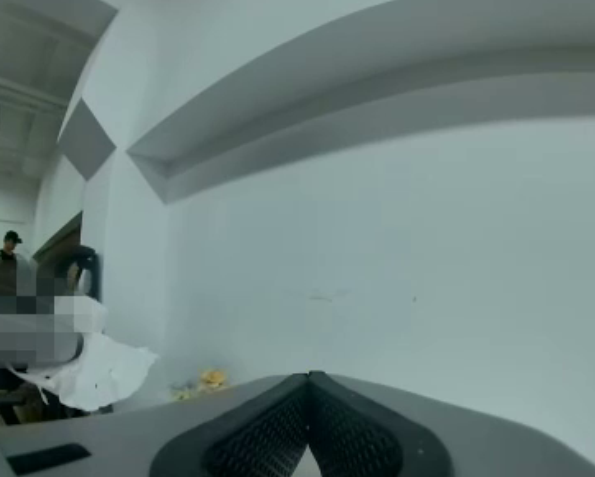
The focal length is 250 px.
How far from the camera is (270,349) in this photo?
498mm

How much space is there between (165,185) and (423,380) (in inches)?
35.09

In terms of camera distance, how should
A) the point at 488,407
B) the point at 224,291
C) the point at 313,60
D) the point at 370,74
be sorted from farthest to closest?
the point at 224,291, the point at 370,74, the point at 313,60, the point at 488,407

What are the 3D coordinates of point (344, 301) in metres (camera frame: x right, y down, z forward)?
(0.083, 0.113, 0.428)

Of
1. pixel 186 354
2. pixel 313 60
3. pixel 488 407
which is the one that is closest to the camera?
pixel 488 407

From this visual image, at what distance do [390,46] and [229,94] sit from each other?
335 mm

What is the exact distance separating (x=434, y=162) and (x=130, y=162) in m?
0.827

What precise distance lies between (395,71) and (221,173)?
0.477m

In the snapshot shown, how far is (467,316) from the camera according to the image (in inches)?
12.57

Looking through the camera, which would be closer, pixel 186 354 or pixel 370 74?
pixel 370 74

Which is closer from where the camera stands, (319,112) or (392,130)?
(392,130)

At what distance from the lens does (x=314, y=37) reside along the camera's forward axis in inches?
13.94

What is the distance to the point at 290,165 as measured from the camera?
0.527m

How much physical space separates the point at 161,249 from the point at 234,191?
1.153ft

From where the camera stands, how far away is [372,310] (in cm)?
40.0

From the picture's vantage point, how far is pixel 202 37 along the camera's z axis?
0.528 meters

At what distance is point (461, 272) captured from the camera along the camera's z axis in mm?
334

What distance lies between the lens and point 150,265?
0.720 meters

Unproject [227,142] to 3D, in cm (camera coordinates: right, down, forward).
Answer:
(-19.0, -26.2, 64.7)

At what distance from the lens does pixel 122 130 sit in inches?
26.48

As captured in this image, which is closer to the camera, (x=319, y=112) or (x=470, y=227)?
(x=470, y=227)

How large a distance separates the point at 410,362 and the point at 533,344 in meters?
0.195

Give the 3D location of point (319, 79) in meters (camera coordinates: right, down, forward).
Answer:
(0.043, -0.323, 0.461)
